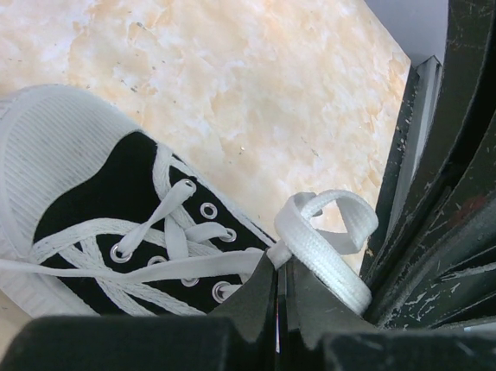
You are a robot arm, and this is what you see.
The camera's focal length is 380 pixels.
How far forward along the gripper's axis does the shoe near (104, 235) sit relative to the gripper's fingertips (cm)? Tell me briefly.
Around 0.8 cm forward.
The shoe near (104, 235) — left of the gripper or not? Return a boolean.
true
